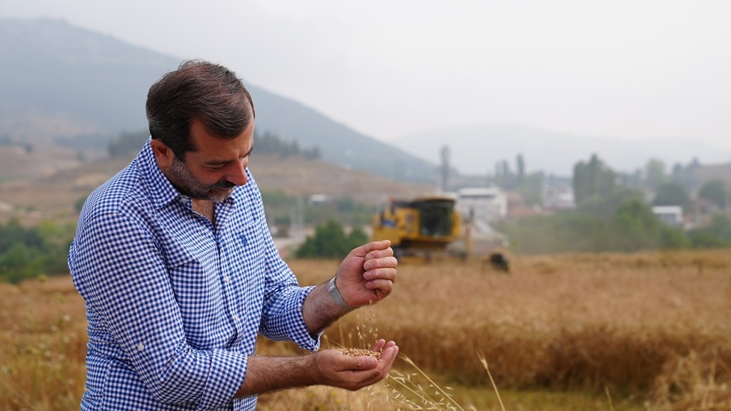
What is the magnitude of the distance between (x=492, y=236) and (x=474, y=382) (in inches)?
1442

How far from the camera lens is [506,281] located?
1645 cm

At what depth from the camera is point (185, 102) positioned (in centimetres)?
189

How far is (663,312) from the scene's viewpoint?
9484 millimetres

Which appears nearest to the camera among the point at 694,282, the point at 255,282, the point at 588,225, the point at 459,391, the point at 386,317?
the point at 255,282

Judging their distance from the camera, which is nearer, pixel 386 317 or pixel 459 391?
pixel 459 391

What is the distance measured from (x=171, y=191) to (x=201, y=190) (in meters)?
0.08

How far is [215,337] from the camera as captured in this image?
205 centimetres

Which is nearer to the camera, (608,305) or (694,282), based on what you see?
(608,305)

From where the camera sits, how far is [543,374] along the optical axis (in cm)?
893

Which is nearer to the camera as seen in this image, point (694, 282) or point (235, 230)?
point (235, 230)

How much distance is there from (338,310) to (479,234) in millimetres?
42253

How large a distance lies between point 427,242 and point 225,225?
21380 mm

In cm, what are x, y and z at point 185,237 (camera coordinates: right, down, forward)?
(-50, 9, 201)

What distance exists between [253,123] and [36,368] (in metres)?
4.27

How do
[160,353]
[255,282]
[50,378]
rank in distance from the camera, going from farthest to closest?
1. [50,378]
2. [255,282]
3. [160,353]

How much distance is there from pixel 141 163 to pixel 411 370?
6.76 meters

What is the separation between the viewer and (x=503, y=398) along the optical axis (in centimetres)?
806

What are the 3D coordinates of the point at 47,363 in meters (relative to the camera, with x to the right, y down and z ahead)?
(-2.54, 1.26, 5.73)

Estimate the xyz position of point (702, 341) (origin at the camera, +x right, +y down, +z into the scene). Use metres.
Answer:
(3.81, 1.54, 8.12)

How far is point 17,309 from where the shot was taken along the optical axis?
17.6 m

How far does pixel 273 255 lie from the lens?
96.8 inches

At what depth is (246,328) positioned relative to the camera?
2.21 metres
